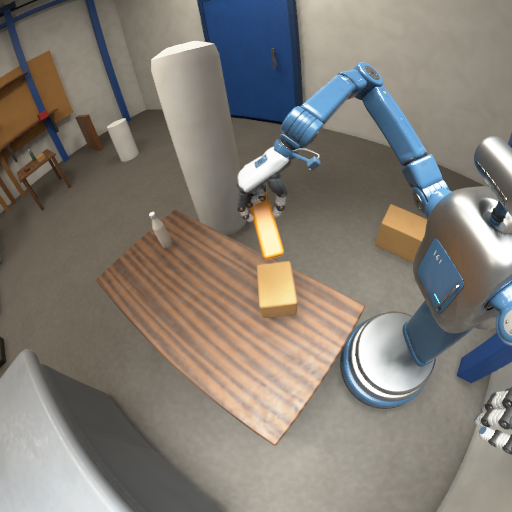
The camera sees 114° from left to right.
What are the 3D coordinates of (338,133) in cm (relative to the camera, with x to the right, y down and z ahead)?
(130.2, -193.4, 362.5)

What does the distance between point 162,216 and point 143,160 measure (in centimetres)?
178.1

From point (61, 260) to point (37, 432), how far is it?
8.151 feet

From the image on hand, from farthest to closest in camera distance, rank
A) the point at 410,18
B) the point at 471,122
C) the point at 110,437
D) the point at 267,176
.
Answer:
the point at 471,122, the point at 410,18, the point at 110,437, the point at 267,176

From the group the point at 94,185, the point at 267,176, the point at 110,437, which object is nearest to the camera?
the point at 267,176

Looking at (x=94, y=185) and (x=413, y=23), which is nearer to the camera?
(x=413, y=23)

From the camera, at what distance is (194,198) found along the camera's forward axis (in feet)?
6.967

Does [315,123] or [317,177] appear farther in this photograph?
[317,177]

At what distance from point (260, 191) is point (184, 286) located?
64.9cm

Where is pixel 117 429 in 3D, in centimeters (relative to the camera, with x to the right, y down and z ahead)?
(-80.4, 100.7, 111.2)

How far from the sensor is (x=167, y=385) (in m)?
1.562

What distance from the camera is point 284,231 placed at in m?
2.361

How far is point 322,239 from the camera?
2245 millimetres

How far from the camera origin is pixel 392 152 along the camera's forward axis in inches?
124.10

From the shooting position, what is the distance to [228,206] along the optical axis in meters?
2.152

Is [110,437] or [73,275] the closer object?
[110,437]

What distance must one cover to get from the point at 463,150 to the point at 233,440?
13.377 feet

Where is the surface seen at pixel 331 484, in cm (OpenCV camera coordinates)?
(43.9, 132.8, 104.0)

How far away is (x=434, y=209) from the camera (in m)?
0.637

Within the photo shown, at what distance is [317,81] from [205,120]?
272.2 cm

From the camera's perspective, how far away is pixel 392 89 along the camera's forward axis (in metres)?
2.623

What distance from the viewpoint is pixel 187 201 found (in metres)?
2.856

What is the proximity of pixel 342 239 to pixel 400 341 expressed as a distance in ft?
3.736
